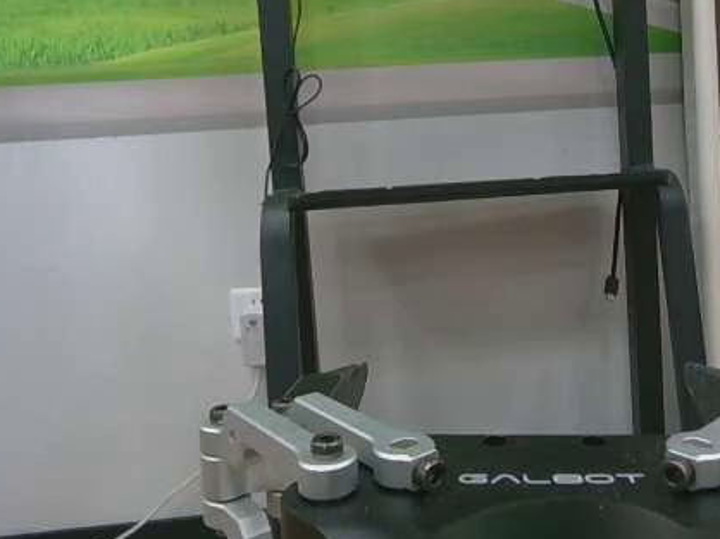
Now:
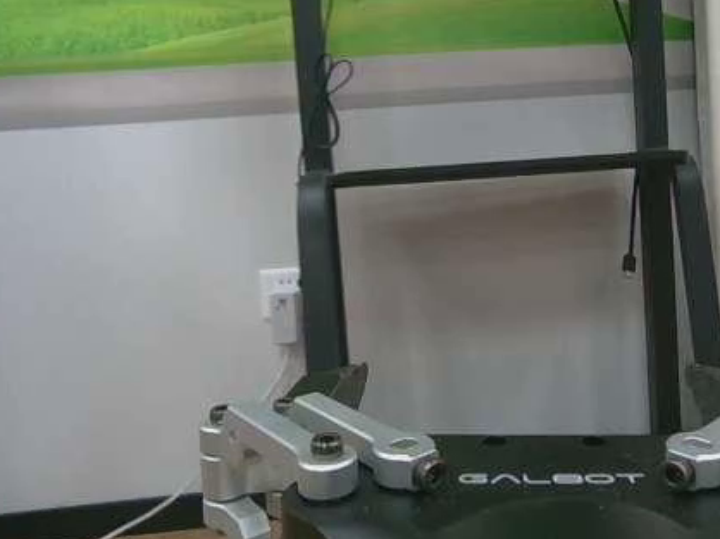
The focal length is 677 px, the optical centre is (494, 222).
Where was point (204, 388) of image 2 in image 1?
[172, 410]
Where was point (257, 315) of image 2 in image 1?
[227, 337]
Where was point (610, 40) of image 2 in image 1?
[593, 53]
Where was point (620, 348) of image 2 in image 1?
[605, 370]
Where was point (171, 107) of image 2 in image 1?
[138, 121]
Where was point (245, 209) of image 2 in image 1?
[215, 226]
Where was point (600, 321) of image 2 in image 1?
[583, 342]
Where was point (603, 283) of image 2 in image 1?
[585, 306]
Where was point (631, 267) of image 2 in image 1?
[613, 290]
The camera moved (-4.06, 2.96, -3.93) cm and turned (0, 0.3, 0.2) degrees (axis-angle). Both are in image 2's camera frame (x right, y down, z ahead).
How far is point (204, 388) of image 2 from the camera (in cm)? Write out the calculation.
Match in image 1: (172, 410)
Lens distortion: small
With the camera's turn undone = (172, 410) rotated by (0, -0.3, -0.2) degrees = (168, 412)
Disparity in x = 168 - 204 = -36 px
Pixels from centre = 168 - 494 = -326 px
Depth = (focal length * move right - pixels from centre * move ahead) / disparity = (677 * (-4.06) - (-326) * (-3.93)) / (-36) = (-2748.62 - 1281.18) / (-36) = -4029.8 / (-36) = 111.9 cm
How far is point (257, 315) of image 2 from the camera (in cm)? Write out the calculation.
Match in image 1: (227, 337)
Lens distortion: small
With the camera's turn undone = (227, 337) rotated by (0, -0.3, -0.2) degrees = (223, 338)
Disparity in x = 223 - 257 = -34 px
Pixels from centre = 223 - 494 = -271 px
Depth = (focal length * move right - pixels from centre * move ahead) / disparity = (677 * (-4.06) - (-271) * (-3.93)) / (-34) = (-2748.62 - 1065.03) / (-34) = -3813.65 / (-34) = 112.2 cm
